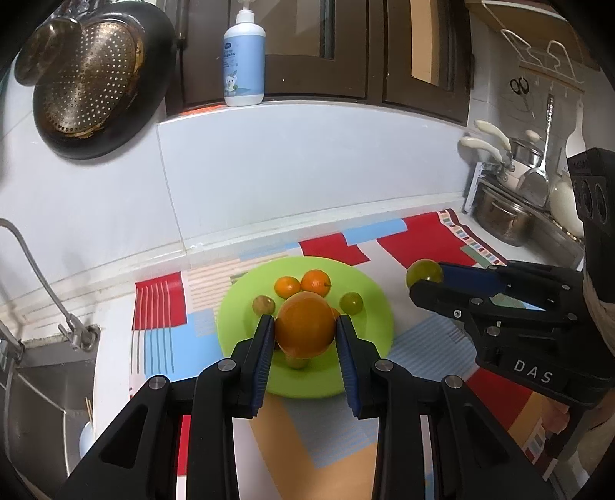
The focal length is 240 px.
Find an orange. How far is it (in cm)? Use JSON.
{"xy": [304, 322], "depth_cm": 11.0}
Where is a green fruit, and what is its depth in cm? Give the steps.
Pixel: (351, 302)
Edge pixels: (344, 294), (359, 312)
Size in pixels = sqrt((359 - 344)^2 + (312 - 294)^2) = 23 px
True size: about 3.0 cm
Depth = focal length * true size / size in pixels = 240 * 3.0 / 23 = 31.3 cm
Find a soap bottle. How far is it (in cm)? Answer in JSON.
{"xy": [244, 63], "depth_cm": 22.2}
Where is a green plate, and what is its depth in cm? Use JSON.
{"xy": [319, 379], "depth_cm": 21.9}
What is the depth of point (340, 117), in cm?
31.8
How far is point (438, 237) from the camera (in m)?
0.45
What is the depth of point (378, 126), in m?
0.35
